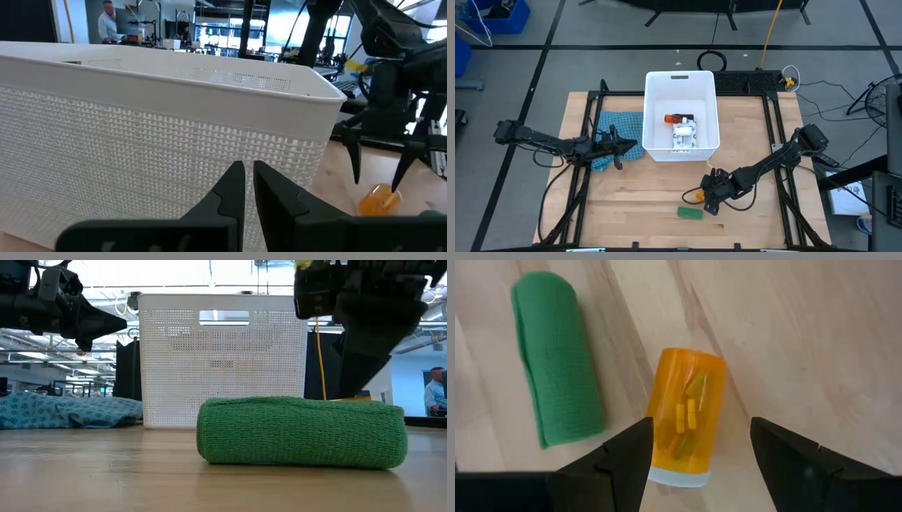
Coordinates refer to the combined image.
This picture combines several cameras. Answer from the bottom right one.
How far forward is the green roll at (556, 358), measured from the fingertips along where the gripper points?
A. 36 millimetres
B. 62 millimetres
A.
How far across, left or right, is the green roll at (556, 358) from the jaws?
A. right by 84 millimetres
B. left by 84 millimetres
B.
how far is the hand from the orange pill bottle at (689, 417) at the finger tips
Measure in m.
0.007 metres
